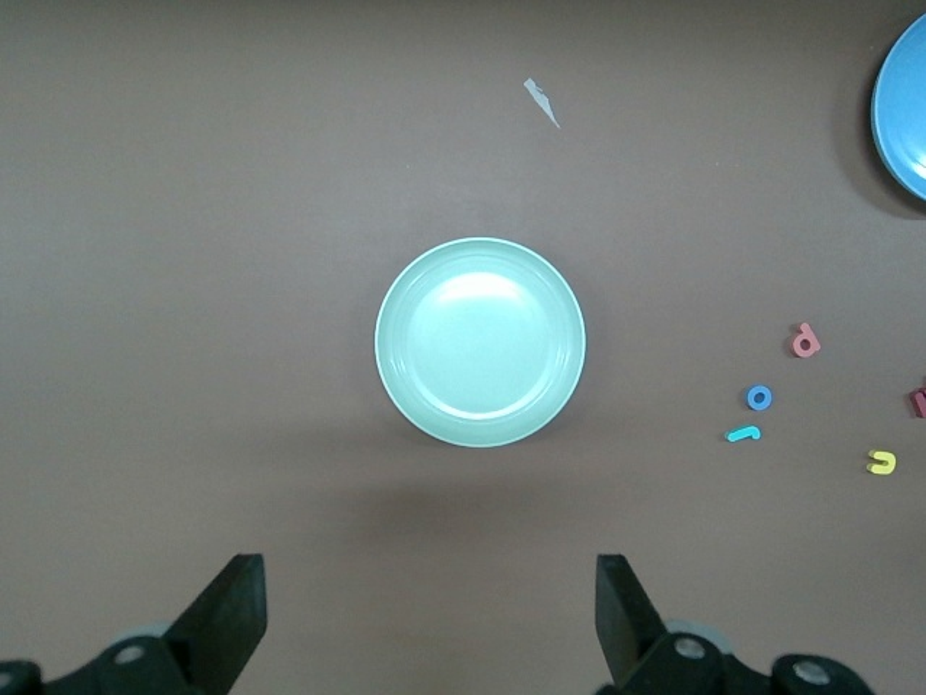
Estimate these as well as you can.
Operator: What's the pale mint-green plate at pixel (x=481, y=329)'s width? (Unit: m) Round it.
Robot: 0.20m
Operator: So how far away from us is the pale mint-green plate at pixel (x=481, y=329) in this picture? (Unit: m) Round it.
Robot: 0.55m
